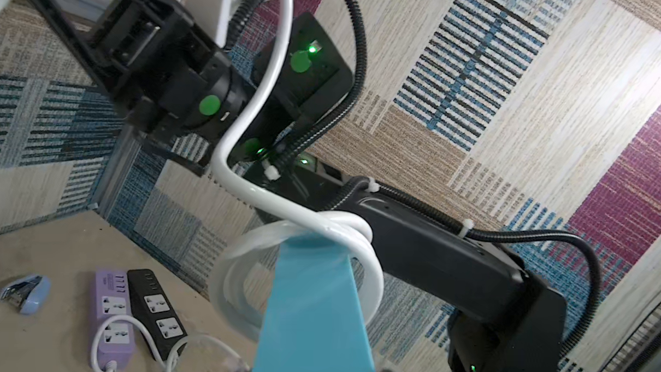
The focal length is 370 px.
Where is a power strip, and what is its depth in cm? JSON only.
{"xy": [152, 304], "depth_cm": 60.1}
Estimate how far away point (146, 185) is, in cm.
77.0
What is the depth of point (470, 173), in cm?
65.2
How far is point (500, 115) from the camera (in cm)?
62.9
